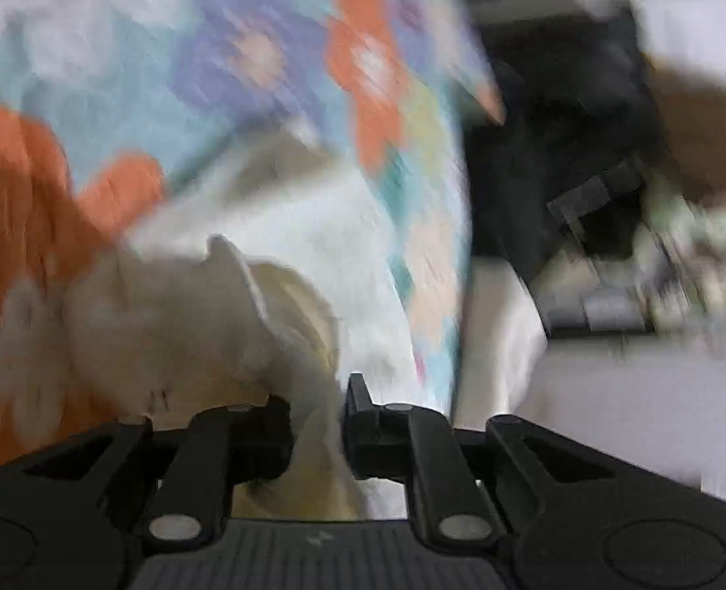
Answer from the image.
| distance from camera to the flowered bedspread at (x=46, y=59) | 143 mm |
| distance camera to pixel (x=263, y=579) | 53 mm |
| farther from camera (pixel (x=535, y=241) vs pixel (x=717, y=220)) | Pixel (x=717, y=220) |
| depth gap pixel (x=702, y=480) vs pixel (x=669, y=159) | 1160 mm |
